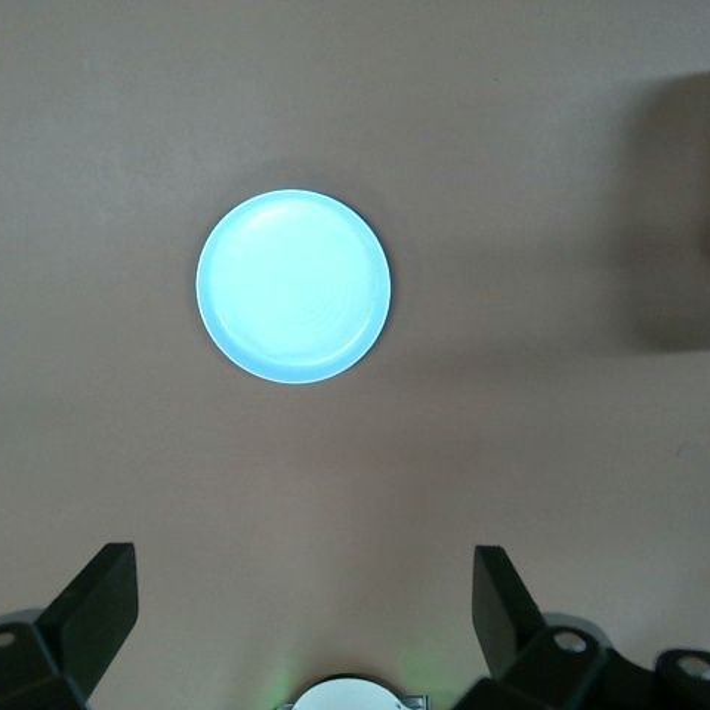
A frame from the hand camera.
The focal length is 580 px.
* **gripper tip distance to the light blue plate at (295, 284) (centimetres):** 42
